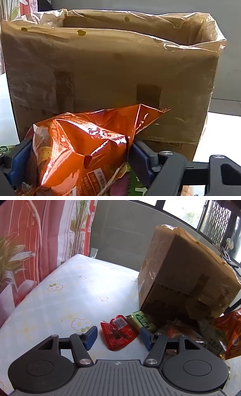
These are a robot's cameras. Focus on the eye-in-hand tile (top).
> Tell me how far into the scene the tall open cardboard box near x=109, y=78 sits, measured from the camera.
The distance from the camera to the tall open cardboard box near x=109, y=78 is 27 cm.
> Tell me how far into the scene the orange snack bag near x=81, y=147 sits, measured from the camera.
The distance from the camera to the orange snack bag near x=81, y=147 is 11 cm.
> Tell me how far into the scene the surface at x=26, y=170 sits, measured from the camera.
The distance from the camera to the surface at x=26, y=170 is 11 cm.
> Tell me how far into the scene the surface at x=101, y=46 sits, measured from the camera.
The distance from the camera to the surface at x=101, y=46 is 25 cm.
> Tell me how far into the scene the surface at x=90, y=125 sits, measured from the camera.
The distance from the camera to the surface at x=90, y=125 is 12 cm.
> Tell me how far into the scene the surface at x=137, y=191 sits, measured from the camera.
The distance from the camera to the surface at x=137, y=191 is 21 cm.
